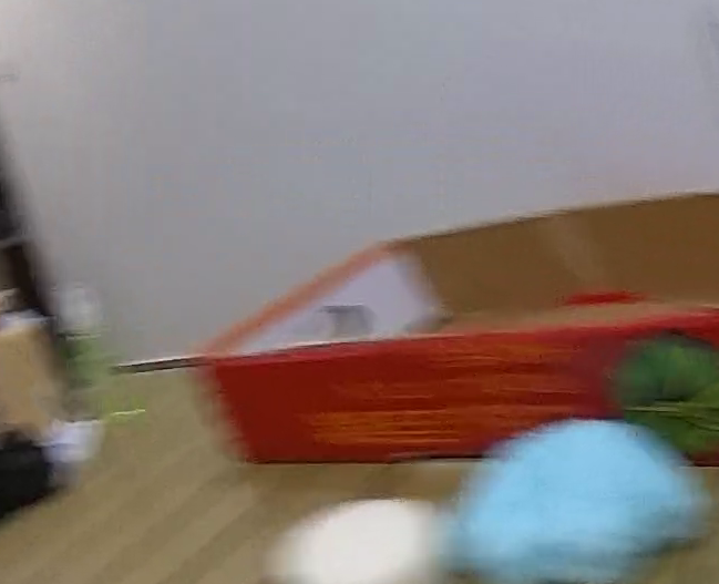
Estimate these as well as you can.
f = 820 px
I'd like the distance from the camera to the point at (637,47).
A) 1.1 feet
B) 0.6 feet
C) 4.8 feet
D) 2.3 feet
C
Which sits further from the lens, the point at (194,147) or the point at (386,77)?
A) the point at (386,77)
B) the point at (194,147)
B
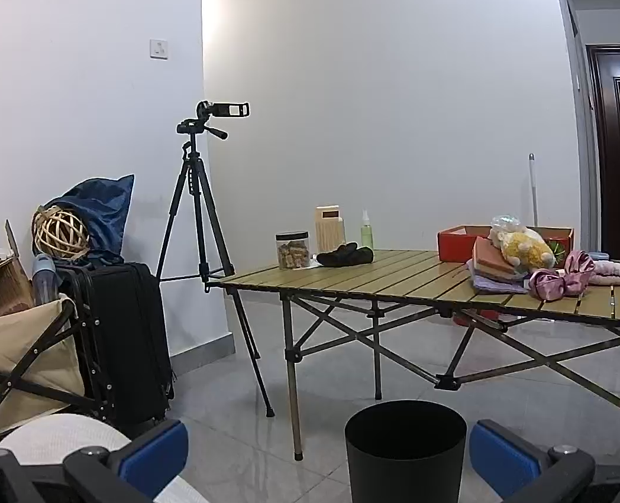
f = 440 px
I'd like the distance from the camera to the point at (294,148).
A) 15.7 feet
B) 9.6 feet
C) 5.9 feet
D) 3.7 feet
B
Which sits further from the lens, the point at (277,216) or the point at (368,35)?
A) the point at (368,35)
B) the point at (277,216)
B
